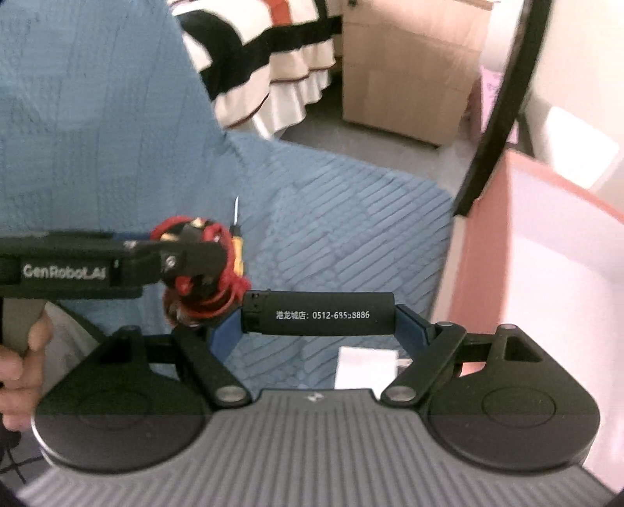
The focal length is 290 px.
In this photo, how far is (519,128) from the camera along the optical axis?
0.91 metres

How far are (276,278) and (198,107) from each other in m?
0.27

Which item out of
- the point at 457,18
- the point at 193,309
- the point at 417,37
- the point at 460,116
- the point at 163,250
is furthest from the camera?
the point at 460,116

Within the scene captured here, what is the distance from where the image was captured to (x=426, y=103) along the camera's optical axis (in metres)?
0.79

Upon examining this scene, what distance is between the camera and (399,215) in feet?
1.11

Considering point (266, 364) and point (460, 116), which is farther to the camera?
point (460, 116)

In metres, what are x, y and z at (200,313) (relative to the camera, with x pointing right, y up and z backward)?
(-0.080, -0.049, -0.182)

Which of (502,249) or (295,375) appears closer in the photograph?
(502,249)

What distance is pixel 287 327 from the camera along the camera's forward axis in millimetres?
125

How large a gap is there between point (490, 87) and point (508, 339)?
3.703ft

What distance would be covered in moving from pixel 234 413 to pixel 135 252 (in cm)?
8.0

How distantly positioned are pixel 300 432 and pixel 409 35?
86.3 centimetres

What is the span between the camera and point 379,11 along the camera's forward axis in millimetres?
583

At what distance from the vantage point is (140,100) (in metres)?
0.28

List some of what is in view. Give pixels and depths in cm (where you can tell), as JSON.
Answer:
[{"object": "white card", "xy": [367, 368], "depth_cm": 23.0}, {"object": "striped frilled cloth", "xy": [269, 74]}, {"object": "black lighter", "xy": [318, 313], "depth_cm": 12.7}]

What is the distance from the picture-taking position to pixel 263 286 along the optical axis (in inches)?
12.13

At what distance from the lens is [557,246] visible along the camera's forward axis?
290mm

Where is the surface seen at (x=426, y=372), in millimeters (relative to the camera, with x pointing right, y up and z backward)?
(27, -33, -64)
